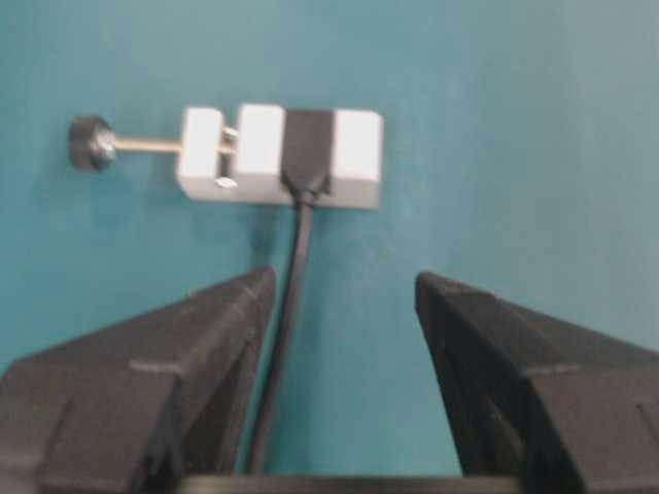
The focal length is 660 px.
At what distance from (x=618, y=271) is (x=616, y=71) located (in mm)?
81

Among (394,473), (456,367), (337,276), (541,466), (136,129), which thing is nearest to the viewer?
(541,466)

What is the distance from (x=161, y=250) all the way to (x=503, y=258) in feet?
0.38

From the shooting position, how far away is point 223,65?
249 millimetres

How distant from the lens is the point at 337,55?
0.821 ft

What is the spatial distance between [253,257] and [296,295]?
2.6cm

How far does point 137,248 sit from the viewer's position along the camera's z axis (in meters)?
0.22

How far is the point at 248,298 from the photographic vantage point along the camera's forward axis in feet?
0.45

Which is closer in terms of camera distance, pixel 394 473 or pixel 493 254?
pixel 394 473

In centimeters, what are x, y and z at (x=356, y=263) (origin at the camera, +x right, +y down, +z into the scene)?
(1.3, 0.7, 21.9)

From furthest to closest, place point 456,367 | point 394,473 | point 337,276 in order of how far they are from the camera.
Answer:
1. point 337,276
2. point 394,473
3. point 456,367

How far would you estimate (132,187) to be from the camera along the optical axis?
229 mm

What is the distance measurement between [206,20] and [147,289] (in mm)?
111

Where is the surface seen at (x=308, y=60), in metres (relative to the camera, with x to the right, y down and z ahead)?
(-0.004, -0.070, 0.250)

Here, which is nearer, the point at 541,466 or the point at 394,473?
the point at 541,466

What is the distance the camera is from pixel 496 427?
0.12 m

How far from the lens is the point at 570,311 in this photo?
0.696 ft

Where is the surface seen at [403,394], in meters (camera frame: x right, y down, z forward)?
(0.026, 0.047, 0.203)

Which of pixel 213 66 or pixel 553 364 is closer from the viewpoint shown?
pixel 553 364

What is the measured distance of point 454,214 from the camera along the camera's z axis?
0.740ft

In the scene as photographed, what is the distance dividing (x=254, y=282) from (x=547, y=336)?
0.215 ft

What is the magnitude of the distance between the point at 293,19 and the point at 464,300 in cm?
16.5

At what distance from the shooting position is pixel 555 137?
23.6cm
